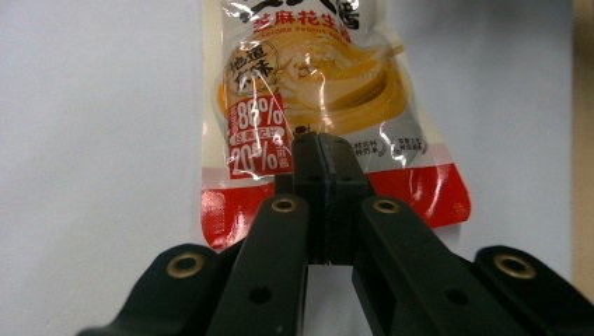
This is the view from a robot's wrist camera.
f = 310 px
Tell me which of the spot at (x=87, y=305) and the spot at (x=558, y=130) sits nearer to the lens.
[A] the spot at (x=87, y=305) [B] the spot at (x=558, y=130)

[A] the spot at (x=87, y=305)

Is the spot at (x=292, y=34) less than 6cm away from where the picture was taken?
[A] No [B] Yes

[A] No

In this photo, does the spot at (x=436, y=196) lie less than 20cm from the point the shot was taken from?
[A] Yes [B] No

[A] Yes

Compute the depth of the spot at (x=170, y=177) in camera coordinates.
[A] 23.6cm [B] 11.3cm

[B] 11.3cm

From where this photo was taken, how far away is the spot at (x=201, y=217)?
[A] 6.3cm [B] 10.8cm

[B] 10.8cm

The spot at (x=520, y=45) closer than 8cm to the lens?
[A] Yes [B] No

[B] No

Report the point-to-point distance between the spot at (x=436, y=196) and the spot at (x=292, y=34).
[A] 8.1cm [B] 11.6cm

[A] 8.1cm

